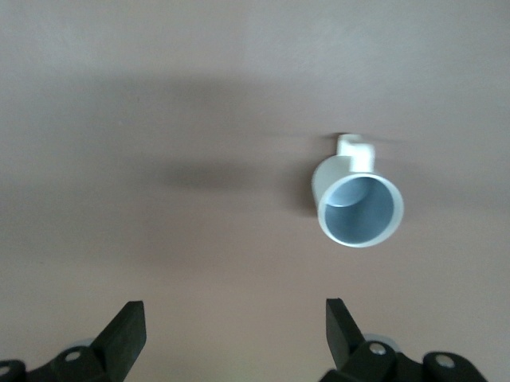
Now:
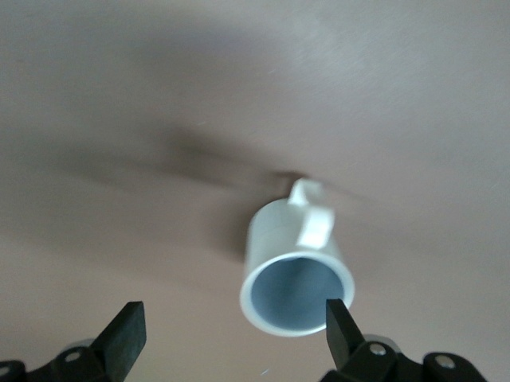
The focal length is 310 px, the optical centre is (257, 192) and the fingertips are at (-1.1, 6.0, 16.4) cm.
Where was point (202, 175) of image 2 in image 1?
[269, 151]
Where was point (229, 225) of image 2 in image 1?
[296, 186]
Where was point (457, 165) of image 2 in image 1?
[467, 98]
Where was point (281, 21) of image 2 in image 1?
[304, 27]
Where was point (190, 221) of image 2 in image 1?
[267, 189]
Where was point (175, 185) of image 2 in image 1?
[251, 164]
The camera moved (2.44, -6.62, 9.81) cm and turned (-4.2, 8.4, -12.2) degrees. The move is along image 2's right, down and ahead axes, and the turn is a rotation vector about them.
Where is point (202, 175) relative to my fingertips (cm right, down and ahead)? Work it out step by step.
Same point in image 1: (269, 151)
Lens distortion: small
With the camera's turn undone = (269, 151) rotated by (4.2, -8.4, 12.2) degrees = (235, 126)
Shift in y = 126 - 175 = -49 px
Pixels from centre = 126 - 192 = -66 px
Depth = (focal length * move down - pixels from centre * move ahead) / shift = (310 * (-6.62) - (-66) * 9.81) / (-49) = (-2052.2 - (-647.46)) / (-49) = -1404.74 / (-49) = 28.7 cm
Right of the camera = (x - centre x) * depth / focal length = (202 - 257) * 28.7 / 310 = -5.1 cm
Down from the camera = (y - centre y) * depth / focal length = (175 - 192) * 28.7 / 310 = -1.6 cm
Offset = (right, down, depth) - fingertips = (-5.1, -1.6, 28.7) - (-1.1, 6.0, 16.4) = (-4.0, -7.6, 12.3) cm
Between the fingers? no
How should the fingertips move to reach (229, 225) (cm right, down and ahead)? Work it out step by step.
Same point in image 1: (296, 186)
Lens distortion: small
With the camera's turn undone = (296, 186) rotated by (4.2, -8.4, 12.2) degrees = (254, 167)
Shift in y = 167 - 225 = -58 px
Pixels from centre = 167 - 192 = -25 px
Depth = (focal length * move down - pixels from centre * move ahead) / shift = (310 * (-6.62) - (-25) * 9.81) / (-58) = (-2052.2 - (-245.25)) / (-58) = -1806.95 / (-58) = 31.2 cm
Right of the camera = (x - centre x) * depth / focal length = (229 - 257) * 31.2 / 310 = -2.8 cm
Down from the camera = (y - centre y) * depth / focal length = (225 - 192) * 31.2 / 310 = 3.3 cm
Offset = (right, down, depth) - fingertips = (-2.8, 3.3, 31.2) - (-1.1, 6.0, 16.4) = (-1.7, -2.7, 14.8) cm
Between the fingers? no
